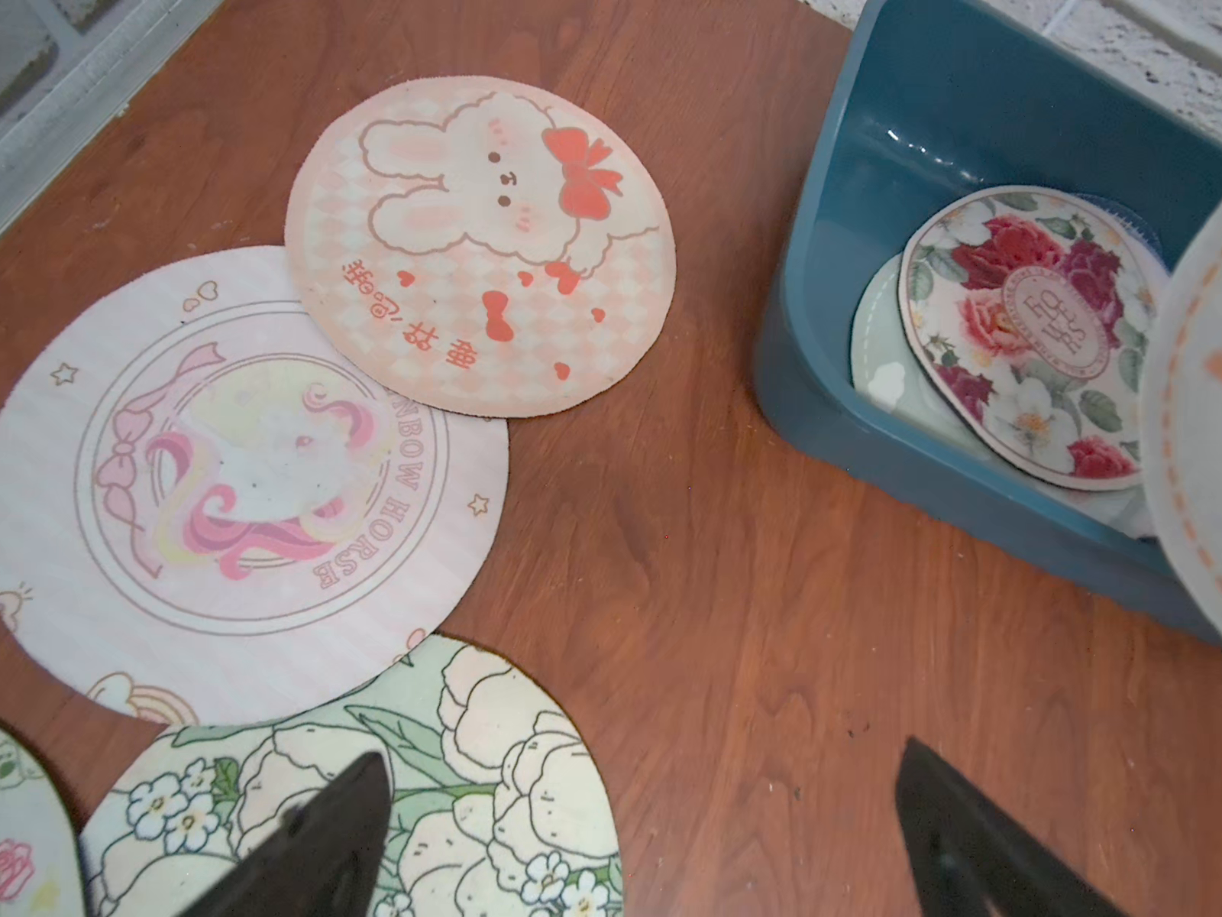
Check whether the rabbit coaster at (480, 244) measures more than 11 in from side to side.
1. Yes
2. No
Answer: 2.
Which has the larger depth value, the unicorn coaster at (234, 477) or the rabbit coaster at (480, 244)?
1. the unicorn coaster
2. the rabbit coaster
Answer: 2.
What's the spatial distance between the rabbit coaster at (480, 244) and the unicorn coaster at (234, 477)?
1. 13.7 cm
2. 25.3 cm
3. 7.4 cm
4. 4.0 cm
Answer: 1.
